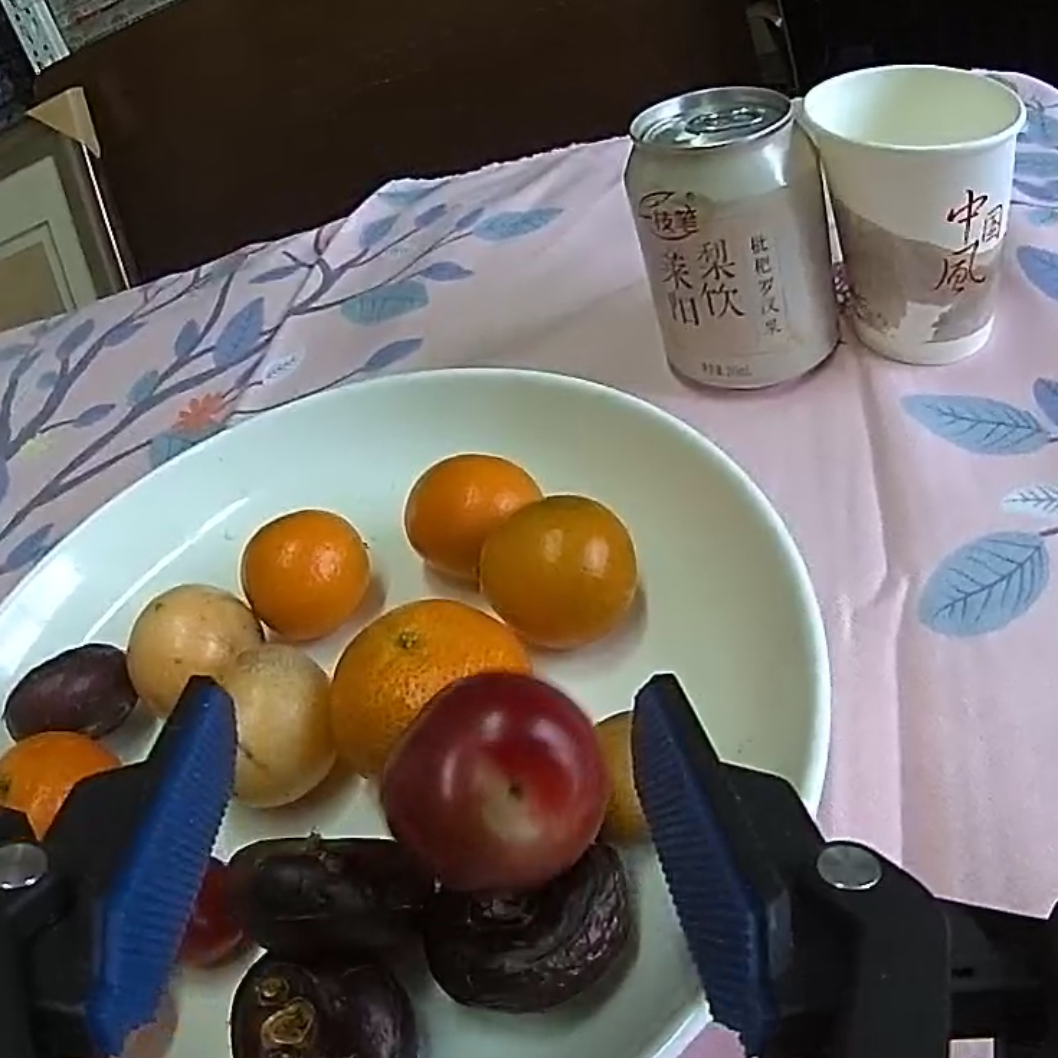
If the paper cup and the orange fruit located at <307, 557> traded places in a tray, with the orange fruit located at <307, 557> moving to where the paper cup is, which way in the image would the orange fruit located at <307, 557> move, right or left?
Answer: right
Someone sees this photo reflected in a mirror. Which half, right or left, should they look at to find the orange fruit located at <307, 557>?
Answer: right
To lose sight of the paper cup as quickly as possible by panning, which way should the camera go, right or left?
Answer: left
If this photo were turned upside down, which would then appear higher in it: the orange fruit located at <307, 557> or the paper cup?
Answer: the orange fruit
